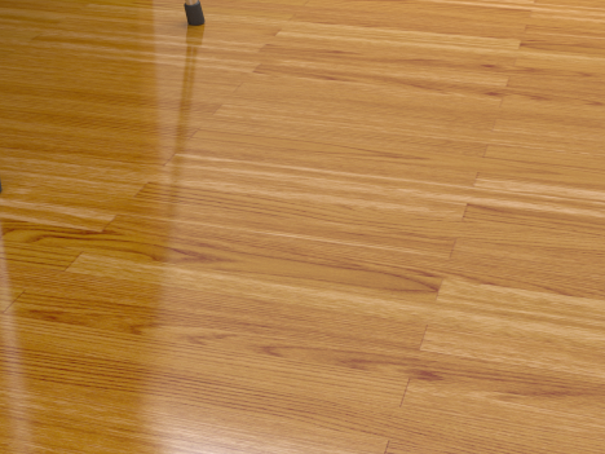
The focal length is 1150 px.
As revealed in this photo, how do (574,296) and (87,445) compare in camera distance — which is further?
(574,296)

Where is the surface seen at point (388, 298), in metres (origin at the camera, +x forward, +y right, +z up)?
(0.68, 0.05, -0.04)

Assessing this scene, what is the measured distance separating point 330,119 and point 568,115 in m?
0.19

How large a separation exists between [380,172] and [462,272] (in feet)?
0.50

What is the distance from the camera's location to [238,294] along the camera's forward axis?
2.23 feet

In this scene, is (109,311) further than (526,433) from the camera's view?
Yes

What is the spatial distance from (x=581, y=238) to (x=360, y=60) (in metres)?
0.37

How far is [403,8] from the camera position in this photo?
1.20m

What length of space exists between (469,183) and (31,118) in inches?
14.1

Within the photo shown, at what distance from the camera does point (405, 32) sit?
1.13m

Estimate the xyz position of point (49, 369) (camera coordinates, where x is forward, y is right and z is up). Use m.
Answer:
(0.61, -0.13, -0.07)

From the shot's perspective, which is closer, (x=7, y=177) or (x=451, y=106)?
(x=7, y=177)

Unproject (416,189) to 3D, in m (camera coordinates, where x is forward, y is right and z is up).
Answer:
(0.81, 0.08, 0.03)

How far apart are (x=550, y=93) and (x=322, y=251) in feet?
1.13

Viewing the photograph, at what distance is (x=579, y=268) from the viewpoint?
0.71m

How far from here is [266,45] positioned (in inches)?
42.9

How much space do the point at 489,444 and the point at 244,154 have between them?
0.37 m

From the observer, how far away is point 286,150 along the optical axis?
2.84ft

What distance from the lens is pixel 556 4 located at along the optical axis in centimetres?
121

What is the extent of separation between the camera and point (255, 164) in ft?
2.77

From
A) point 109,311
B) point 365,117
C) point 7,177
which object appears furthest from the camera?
point 365,117

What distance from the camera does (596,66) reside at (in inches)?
40.8

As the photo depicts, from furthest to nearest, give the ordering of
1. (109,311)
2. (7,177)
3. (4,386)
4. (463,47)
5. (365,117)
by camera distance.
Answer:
1. (463,47)
2. (365,117)
3. (7,177)
4. (109,311)
5. (4,386)
